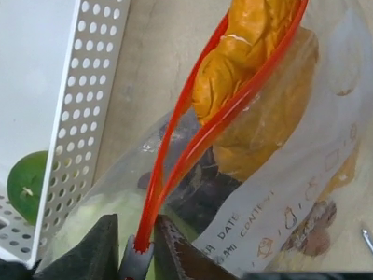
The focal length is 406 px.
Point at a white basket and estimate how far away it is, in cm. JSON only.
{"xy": [94, 36], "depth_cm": 33.9}
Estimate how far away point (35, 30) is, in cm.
43.4
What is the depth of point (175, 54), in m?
0.359
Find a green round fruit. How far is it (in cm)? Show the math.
Position in the image: (29, 184)
Edge pixels: (19, 214), (29, 154)
Apparent size = √((29 − 19)² + (214 − 154)²) = 61 px
Actual size ≈ 5.9 cm
Depth = focal length × actual size ÷ apparent size = 406 × 5.9 ÷ 61 = 39.3 cm
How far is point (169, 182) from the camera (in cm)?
13.0
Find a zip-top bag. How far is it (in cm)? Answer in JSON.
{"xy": [309, 148], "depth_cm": 17.7}
